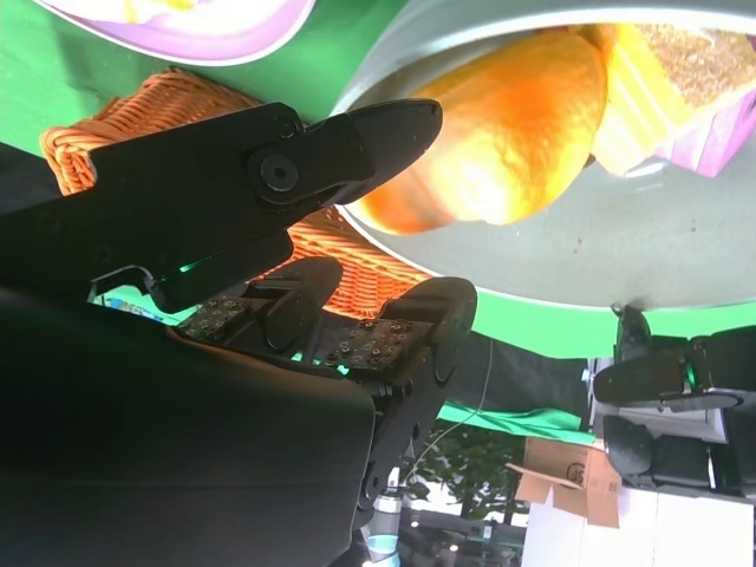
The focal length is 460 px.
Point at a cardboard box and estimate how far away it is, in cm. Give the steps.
Pixel: (575, 471)
Endpoints: (522, 478), (619, 486)
Size in pixels = √((619 - 522)² + (486 - 478)²) = 97 px
Physical size ≈ 42.1 cm
Distance from the camera = focal length · physical size / size in pixels = 460 · 42.1 / 97 = 199.6 cm
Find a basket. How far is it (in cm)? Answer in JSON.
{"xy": [174, 97], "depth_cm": 28.1}
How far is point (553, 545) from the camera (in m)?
2.26
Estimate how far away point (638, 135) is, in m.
0.17
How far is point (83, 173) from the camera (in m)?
0.28
